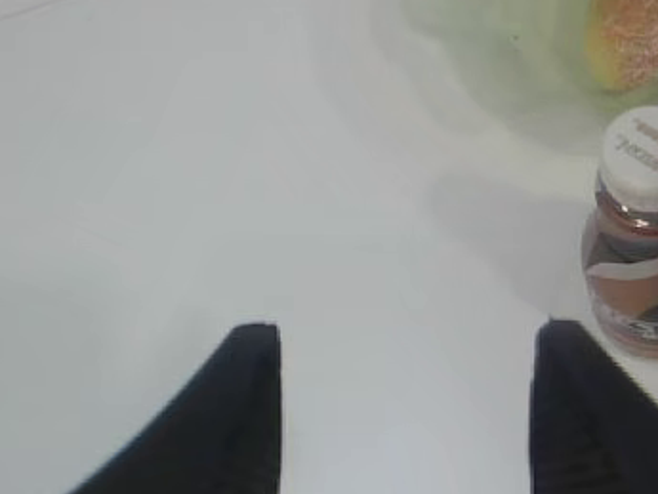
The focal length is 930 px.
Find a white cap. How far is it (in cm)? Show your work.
Position in the image: (649, 168)
Edges: (651, 107), (651, 210)
Size in the image = 210 - 107 = 103 px
Actual size ≈ 3.3 cm
Distance from the camera = focal length * actual size / size in the image = 930 * 3.3 / 103 = 29.8 cm
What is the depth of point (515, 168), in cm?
48.6
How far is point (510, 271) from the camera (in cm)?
46.1
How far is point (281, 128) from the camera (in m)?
0.536
